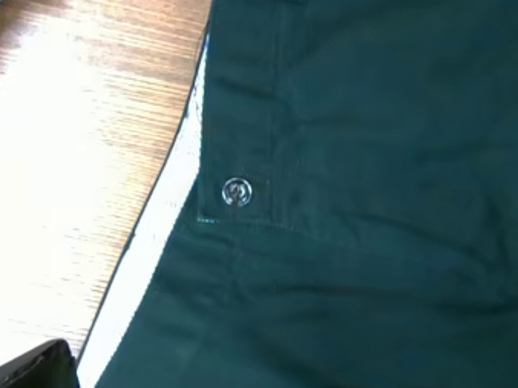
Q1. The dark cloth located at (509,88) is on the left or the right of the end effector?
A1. right

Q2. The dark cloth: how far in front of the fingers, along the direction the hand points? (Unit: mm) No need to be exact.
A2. 214

